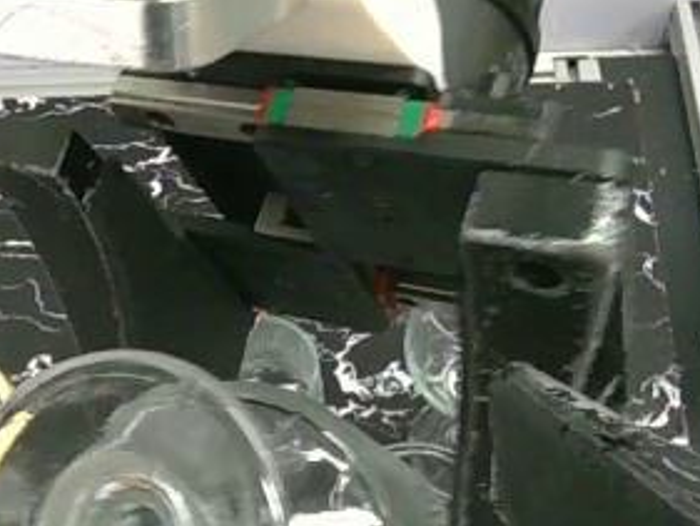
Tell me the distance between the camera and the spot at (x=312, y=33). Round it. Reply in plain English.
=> Close to 0.16 m.
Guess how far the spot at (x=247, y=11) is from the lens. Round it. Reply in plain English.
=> 0.13 m or so.
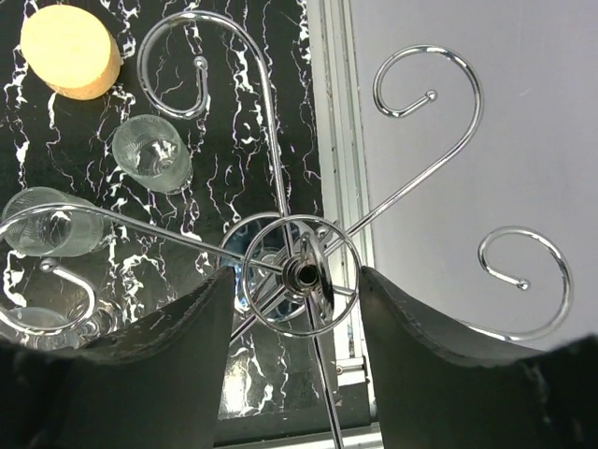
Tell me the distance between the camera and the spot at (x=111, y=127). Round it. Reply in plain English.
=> Close to 0.48 m.
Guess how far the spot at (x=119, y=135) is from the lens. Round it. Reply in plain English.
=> 0.37 m or so.
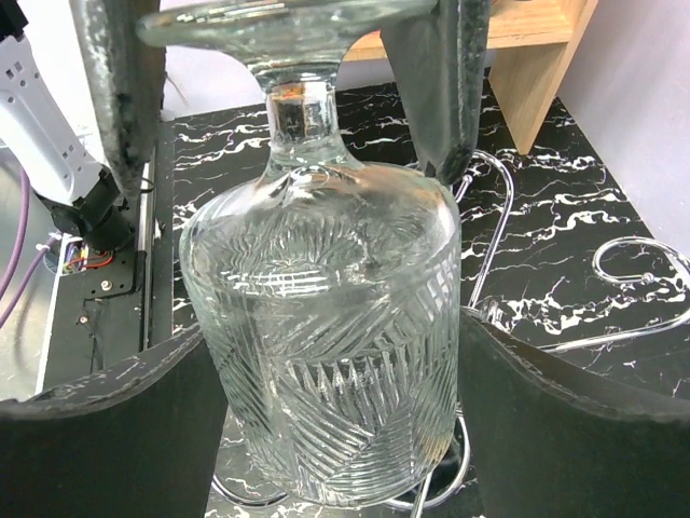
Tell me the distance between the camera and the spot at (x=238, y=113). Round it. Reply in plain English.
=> Close to 0.78 m.
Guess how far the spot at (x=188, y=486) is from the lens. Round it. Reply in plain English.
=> 0.10 m or so.
